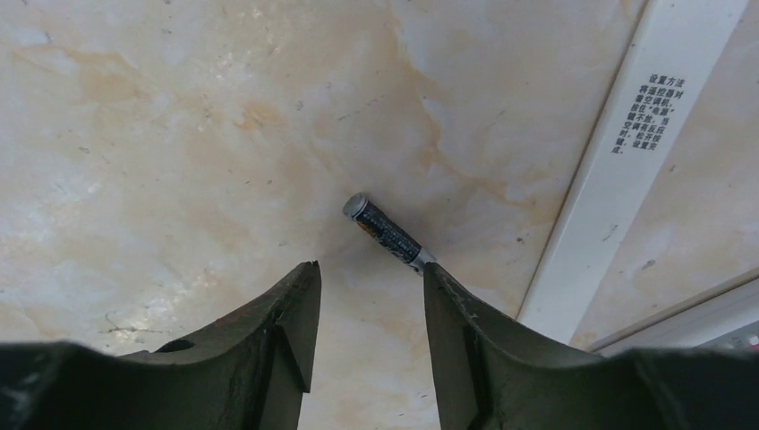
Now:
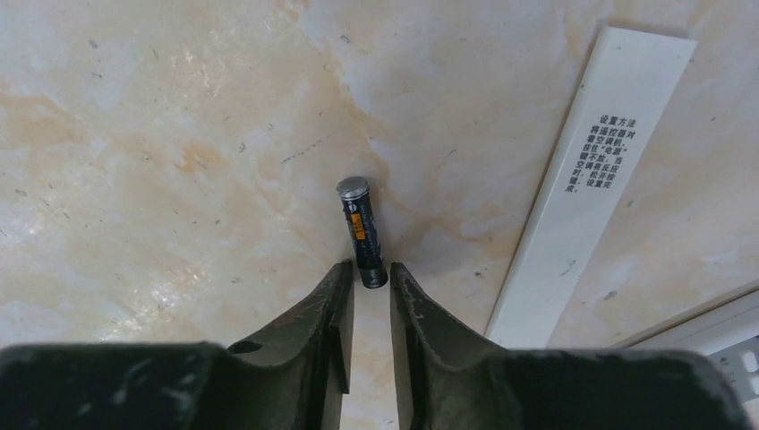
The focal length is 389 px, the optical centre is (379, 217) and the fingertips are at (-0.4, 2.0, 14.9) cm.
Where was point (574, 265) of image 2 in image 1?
[615, 230]
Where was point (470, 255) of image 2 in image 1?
[513, 220]
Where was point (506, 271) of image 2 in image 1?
[547, 238]
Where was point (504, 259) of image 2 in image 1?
[546, 224]
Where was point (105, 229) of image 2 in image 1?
[160, 189]
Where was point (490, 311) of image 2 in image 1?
[530, 278]
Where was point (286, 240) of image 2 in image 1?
[335, 202]
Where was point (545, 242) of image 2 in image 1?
[588, 206]
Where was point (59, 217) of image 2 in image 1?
[118, 175]
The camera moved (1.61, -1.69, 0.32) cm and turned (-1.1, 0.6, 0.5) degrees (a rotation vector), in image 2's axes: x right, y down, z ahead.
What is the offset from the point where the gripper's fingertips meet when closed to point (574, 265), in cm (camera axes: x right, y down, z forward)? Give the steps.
Match in image 1: (615, 230)
Lens distortion: small
Corrected for the turn = (615, 230) rotated by (1.1, -0.6, -0.5) degrees = (609, 220)
Parallax in y = 220 − 265 = -45 px
Pixels from centre = 220 − 217 = 3 px
Depth = (focal length × move down − pixels from centre × move ahead) / parallax = (389 × (-1.69) − 3 × 0.32) / (-45) = (-657.41 − 0.96) / (-45) = -658.37 / (-45) = 14.6 cm
Right of the camera = (x − centre x) × depth / focal length = (574 − 379) × 14.6 / 389 = 7.3 cm
Down from the camera = (y − centre y) × depth / focal length = (265 − 217) × 14.6 / 389 = 1.8 cm
From the fingertips = (right, down, depth) − fingertips = (7.3, 1.8, 14.6) − (-0.4, 2.0, 14.9) = (7.7, -0.2, -0.3) cm
Is that point where the fingertips would close? no
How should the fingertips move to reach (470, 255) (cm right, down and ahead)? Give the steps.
Match in image 1: (513, 220)
Lens distortion: small
Corrected for the turn = (513, 220) rotated by (1.1, -0.6, -0.5) degrees = (508, 211)
Parallax in y = 211 − 255 = -44 px
Pixels from centre = 211 − 217 = -6 px
Depth = (focal length × move down − pixels from centre × move ahead) / parallax = (389 × (-1.69) − (-6) × 0.32) / (-44) = (-657.41 − (-1.92)) / (-44) = -655.49 / (-44) = 14.9 cm
Right of the camera = (x − centre x) × depth / focal length = (470 − 379) × 14.9 / 389 = 3.5 cm
Down from the camera = (y − centre y) × depth / focal length = (255 − 217) × 14.9 / 389 = 1.5 cm
From the fingertips = (right, down, depth) − fingertips = (3.5, 1.5, 14.9) − (-0.4, 2.0, 14.9) = (3.9, -0.5, 0.0) cm
Is that point where the fingertips would close? maybe
